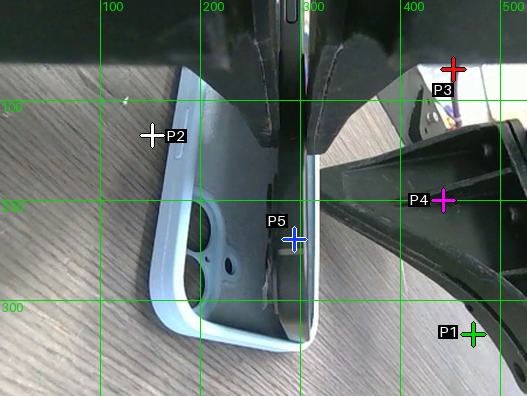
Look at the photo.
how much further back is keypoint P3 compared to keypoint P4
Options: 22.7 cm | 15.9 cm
22.7 cm
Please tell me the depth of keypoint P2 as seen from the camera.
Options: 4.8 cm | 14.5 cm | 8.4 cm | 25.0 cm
14.5 cm
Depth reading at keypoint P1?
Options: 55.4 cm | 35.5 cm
35.5 cm
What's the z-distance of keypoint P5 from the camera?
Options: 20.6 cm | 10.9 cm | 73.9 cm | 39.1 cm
10.9 cm
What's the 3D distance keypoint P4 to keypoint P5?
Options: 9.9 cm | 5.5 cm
9.9 cm
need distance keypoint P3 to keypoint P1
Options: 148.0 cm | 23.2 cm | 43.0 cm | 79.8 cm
23.2 cm
